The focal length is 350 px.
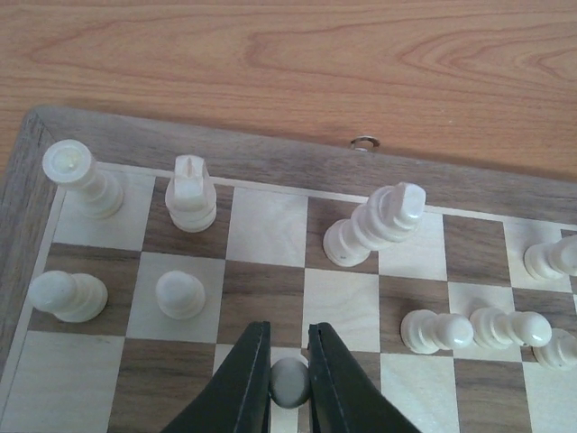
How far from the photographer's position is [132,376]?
0.12 m

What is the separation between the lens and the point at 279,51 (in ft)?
0.64

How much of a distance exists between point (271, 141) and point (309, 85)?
0.201 ft

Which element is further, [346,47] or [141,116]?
[346,47]

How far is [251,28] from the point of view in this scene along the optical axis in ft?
0.65

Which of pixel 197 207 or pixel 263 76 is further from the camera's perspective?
pixel 263 76

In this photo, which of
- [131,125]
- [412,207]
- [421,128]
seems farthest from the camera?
[421,128]

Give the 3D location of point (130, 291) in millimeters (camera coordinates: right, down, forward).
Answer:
(-55, 26, 123)

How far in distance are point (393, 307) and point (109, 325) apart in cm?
10.4

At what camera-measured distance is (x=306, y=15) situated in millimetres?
208

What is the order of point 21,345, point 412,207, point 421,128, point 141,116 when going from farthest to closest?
point 421,128 → point 141,116 → point 21,345 → point 412,207

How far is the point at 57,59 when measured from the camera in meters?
0.17

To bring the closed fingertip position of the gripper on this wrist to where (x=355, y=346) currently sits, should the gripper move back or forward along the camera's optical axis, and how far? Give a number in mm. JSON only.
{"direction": "forward", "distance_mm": 37}

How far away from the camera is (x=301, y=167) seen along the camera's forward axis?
0.15 meters

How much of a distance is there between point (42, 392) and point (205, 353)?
0.166 ft

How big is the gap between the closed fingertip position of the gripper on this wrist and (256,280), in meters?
0.04

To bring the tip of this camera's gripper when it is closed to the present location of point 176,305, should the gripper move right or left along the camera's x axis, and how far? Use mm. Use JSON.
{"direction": "left", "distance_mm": 33}

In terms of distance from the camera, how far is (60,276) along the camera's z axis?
97mm

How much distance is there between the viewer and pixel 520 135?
0.21m

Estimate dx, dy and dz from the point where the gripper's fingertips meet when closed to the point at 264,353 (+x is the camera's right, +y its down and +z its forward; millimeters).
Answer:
(-6, -6, -21)

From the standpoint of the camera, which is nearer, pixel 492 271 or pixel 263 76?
pixel 492 271

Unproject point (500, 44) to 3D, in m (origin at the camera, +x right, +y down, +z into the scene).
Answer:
(0.142, -0.114, 0.230)

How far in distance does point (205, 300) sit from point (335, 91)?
0.13 metres

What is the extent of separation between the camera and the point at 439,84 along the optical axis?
210mm

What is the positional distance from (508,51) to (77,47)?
0.846 feet

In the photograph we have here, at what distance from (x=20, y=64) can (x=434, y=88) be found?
0.22m

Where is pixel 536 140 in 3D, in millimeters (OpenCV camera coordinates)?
(152, -47, 211)
